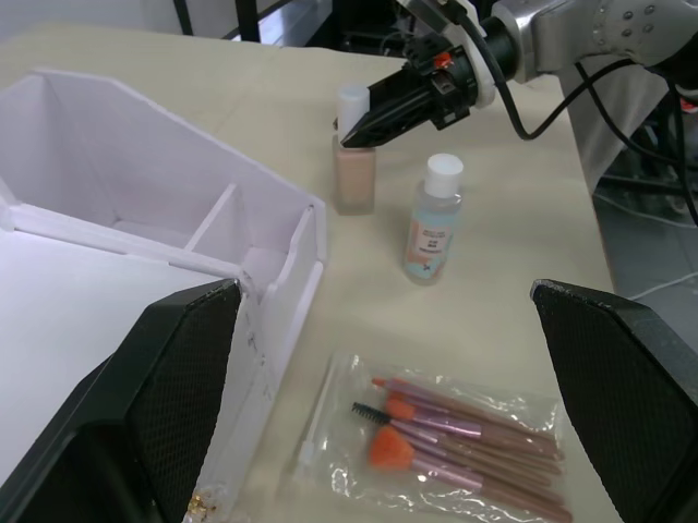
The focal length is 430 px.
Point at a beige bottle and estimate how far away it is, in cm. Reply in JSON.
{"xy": [354, 163], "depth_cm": 35.0}
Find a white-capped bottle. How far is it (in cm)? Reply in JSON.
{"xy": [437, 201], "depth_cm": 27.9}
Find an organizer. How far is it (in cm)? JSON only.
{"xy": [107, 174], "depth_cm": 30.2}
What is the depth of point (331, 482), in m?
0.241
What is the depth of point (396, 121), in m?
0.320
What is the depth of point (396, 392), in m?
0.275
